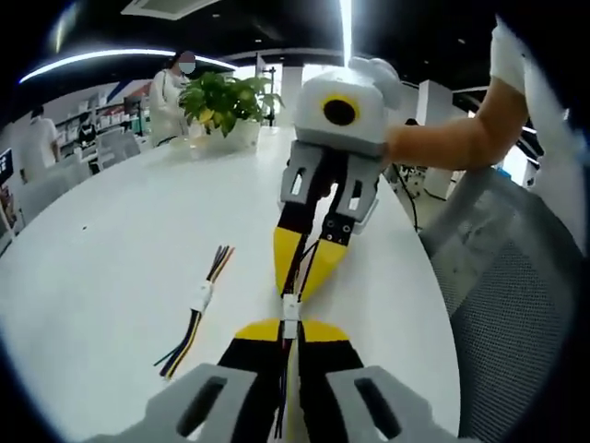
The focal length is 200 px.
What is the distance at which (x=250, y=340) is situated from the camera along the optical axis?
78 mm

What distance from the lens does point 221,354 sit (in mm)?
118

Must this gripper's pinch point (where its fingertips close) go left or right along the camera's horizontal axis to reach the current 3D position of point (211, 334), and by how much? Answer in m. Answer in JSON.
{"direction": "left", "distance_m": 0.063}

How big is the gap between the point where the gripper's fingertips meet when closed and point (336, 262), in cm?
4.3

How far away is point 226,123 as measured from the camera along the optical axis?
55.0 centimetres

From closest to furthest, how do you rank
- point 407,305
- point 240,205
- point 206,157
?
point 407,305
point 240,205
point 206,157

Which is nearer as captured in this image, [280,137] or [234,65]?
[280,137]

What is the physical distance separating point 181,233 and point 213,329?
0.154 m

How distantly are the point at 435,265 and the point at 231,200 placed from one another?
13.69 inches

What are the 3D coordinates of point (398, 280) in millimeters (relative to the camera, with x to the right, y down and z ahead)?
(123, 59, 197)

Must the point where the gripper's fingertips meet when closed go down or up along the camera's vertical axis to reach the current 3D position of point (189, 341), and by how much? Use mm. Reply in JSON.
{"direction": "down", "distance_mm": 38}

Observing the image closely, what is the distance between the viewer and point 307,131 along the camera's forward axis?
0.465ft

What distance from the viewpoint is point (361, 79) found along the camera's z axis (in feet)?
0.328

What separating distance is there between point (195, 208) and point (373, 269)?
0.285 m

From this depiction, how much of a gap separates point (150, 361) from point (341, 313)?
0.173 m

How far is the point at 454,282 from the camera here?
0.617 feet

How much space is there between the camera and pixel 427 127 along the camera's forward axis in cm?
21.1

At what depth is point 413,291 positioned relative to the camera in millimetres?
182

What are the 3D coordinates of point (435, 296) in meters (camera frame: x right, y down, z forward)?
(0.167, 0.079, 0.173)

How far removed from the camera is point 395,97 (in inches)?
4.33

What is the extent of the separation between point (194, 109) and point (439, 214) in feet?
2.503

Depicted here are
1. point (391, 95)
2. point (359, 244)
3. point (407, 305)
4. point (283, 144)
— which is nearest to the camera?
point (391, 95)

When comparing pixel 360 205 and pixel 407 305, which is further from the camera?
pixel 407 305

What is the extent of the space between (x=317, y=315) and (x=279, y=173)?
1.220 ft

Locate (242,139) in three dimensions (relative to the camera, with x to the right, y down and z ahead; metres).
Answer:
(-0.179, -0.319, 0.629)

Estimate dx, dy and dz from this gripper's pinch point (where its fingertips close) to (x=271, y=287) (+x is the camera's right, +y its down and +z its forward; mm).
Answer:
(-18, 5, 57)

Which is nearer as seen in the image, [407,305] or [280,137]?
[407,305]
